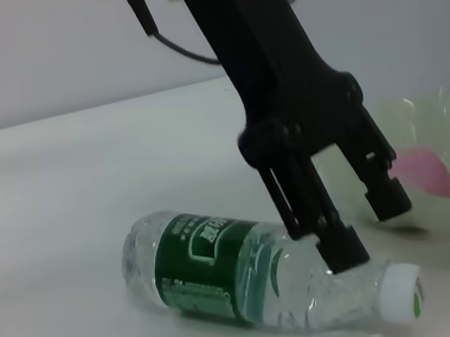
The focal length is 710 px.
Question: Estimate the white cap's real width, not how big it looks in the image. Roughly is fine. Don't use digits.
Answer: two centimetres

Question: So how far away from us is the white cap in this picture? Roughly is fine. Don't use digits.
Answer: thirty-eight centimetres

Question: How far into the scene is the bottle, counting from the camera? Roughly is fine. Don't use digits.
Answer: forty centimetres

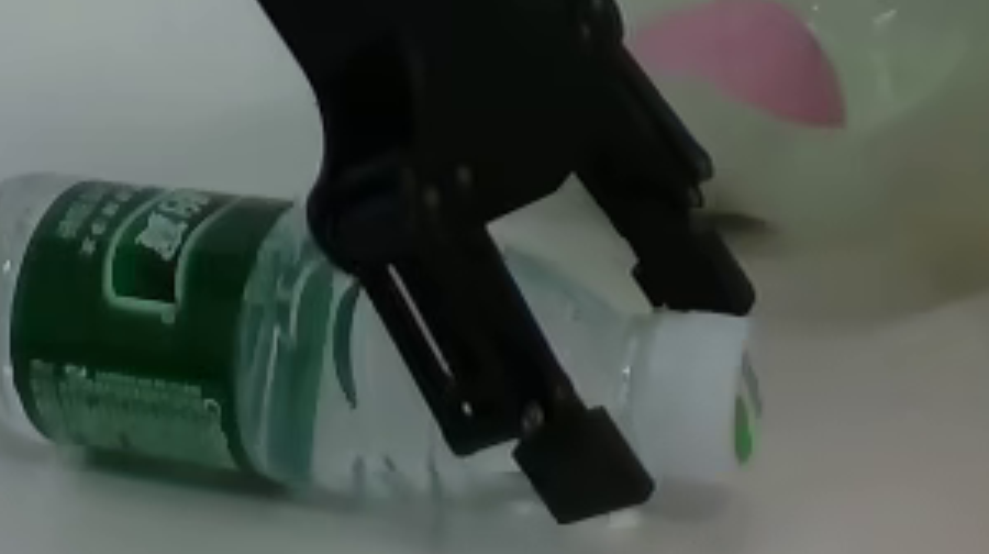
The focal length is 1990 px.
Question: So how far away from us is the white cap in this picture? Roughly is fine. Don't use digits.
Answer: thirty-eight centimetres

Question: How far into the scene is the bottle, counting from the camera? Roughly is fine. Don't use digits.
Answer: forty-one centimetres

